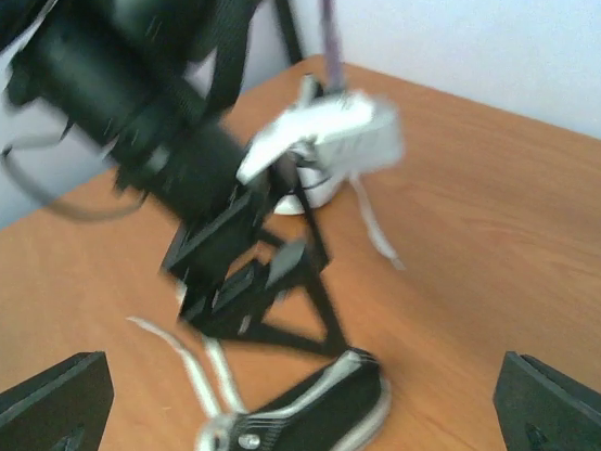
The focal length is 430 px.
What's the camera depth reading for the spot at pixel <579, 25> (cm)? Format: JSON
Answer: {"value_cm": 45}
For the spot at pixel <596, 154> and the spot at pixel <286, 446>, whose distance to the camera is larger? Format: JSON
Answer: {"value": "spot at pixel <596, 154>"}
Tell me the distance between the spot at pixel <286, 446> and the spot at pixel <394, 448>. Answer in cm. Format: JSON
Answer: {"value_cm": 8}
